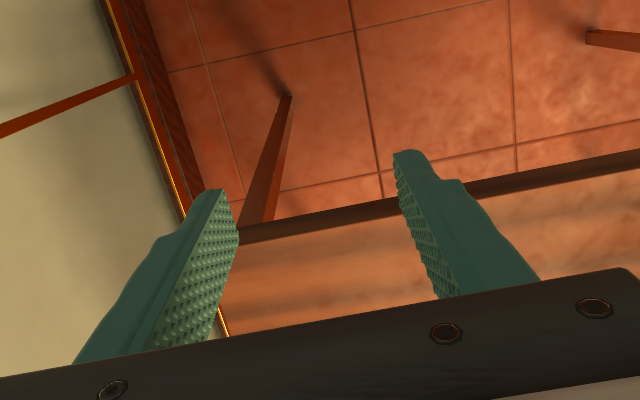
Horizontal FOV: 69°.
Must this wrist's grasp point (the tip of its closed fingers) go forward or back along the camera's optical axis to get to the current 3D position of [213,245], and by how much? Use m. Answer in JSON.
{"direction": "back", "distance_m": 0.029}

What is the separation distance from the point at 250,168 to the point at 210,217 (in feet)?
3.553

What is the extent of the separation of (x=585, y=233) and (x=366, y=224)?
0.194 meters

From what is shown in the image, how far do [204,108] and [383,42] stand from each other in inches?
18.36

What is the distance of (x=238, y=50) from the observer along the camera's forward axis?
3.655 feet

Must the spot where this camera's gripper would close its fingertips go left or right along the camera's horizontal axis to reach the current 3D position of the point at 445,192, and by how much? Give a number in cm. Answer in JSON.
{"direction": "right", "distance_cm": 3.9}

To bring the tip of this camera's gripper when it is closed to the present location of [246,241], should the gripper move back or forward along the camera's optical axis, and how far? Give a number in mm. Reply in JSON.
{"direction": "forward", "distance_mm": 232}

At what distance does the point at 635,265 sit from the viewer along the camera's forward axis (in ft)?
1.399

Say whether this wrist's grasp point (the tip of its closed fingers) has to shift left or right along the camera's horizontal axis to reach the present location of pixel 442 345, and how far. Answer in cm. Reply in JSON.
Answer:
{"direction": "right", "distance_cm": 2.0}

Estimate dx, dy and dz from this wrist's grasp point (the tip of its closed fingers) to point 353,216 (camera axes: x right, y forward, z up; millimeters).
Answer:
(33, 233, -16)

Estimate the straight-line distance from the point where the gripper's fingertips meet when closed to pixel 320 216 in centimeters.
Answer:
24.8

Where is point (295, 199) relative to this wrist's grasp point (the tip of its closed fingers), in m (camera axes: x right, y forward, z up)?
(-0.064, 1.080, 0.000)

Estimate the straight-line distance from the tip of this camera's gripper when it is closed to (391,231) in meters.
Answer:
0.236

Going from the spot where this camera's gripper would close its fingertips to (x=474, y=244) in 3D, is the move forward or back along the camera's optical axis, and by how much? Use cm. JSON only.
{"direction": "back", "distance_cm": 8.0}

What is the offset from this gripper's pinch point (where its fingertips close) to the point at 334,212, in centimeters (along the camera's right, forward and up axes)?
(1.6, 24.9, -1.2)

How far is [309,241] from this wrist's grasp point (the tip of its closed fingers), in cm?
23.1

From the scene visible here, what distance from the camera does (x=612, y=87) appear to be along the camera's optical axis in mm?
1156

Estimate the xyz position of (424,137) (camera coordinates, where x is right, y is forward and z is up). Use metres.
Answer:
(0.269, 1.201, 0.161)

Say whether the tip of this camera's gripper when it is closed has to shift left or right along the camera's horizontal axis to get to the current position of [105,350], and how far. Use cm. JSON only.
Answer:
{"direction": "left", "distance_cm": 4.2}

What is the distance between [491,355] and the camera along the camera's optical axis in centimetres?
6.1
